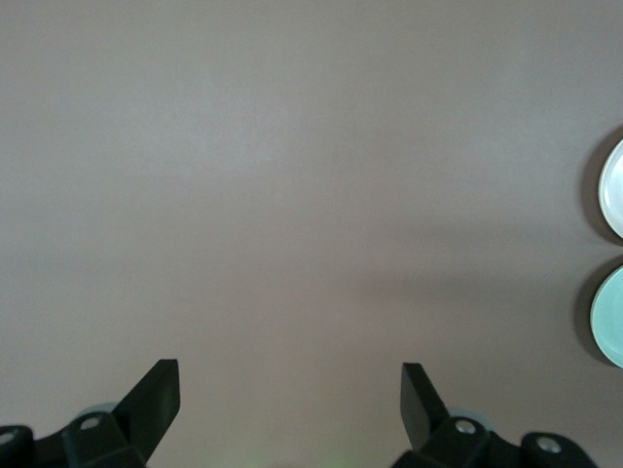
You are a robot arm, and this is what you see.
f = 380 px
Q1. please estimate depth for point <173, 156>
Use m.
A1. 0.597 metres

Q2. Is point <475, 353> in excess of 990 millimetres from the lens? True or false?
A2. False

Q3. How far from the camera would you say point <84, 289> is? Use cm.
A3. 64.0 centimetres

